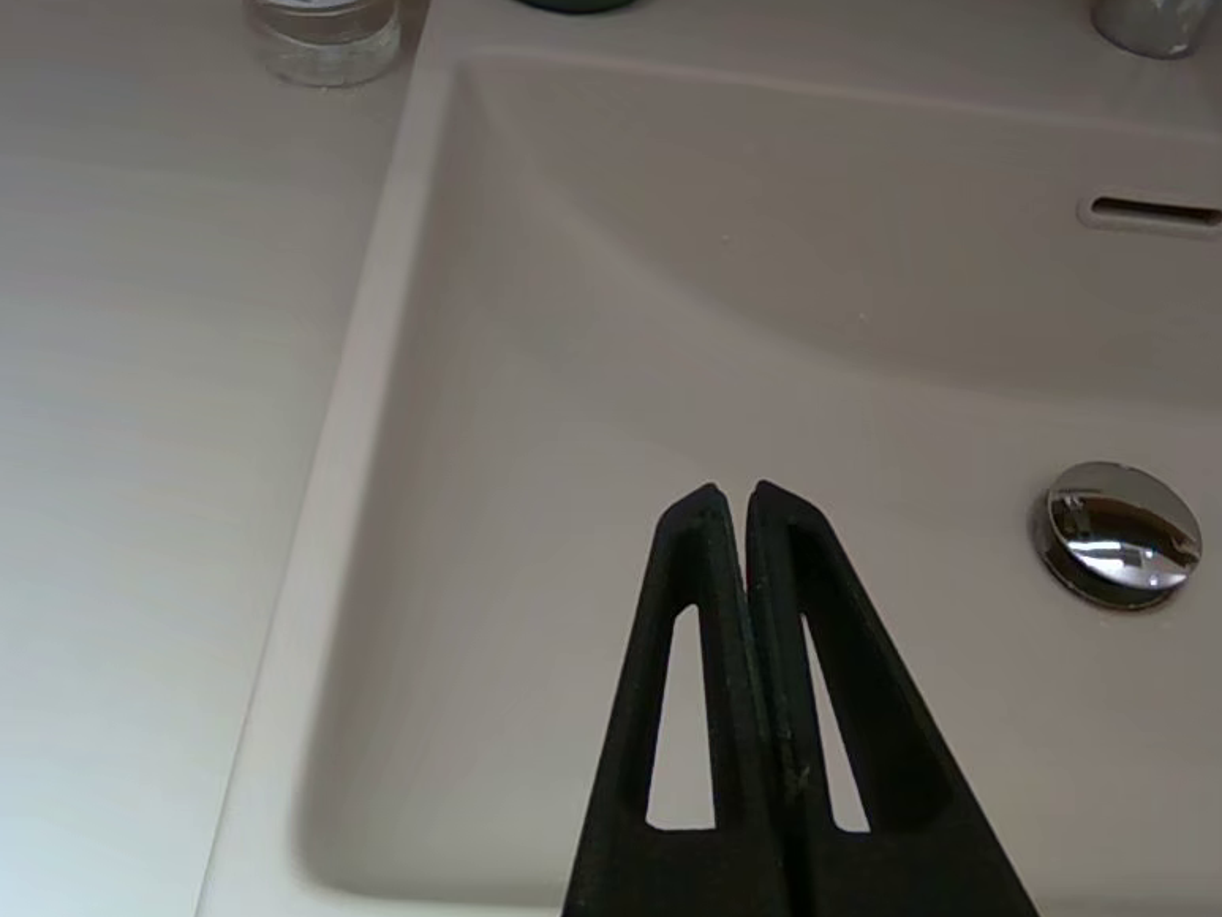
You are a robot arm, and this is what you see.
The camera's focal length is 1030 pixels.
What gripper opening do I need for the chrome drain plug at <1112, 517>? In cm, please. 6.7
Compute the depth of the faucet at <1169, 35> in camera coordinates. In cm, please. 42.9
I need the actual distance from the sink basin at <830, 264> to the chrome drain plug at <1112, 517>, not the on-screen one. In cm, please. 16.3
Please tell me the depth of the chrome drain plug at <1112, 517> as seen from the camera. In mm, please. 440
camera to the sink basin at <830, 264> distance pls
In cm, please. 44.3
